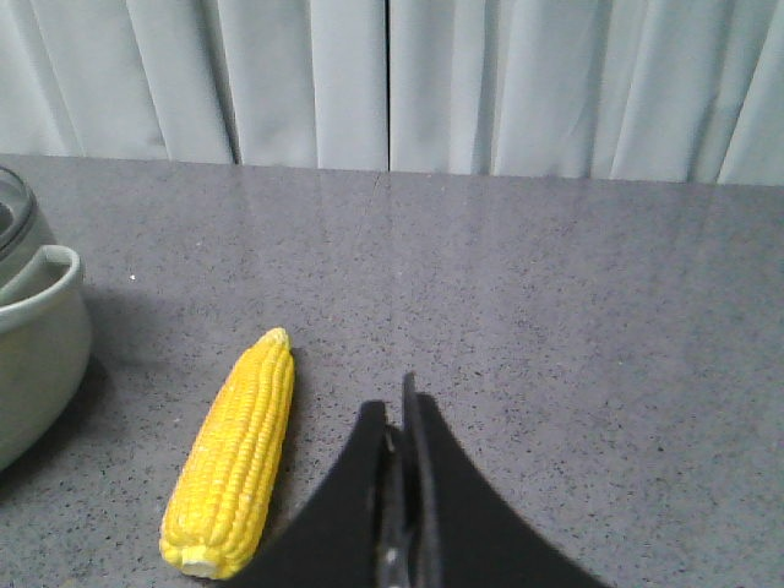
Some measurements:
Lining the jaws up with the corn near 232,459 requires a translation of 8.8 centimeters left and 13.3 centimeters down.
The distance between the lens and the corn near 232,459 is 32.4 centimeters.
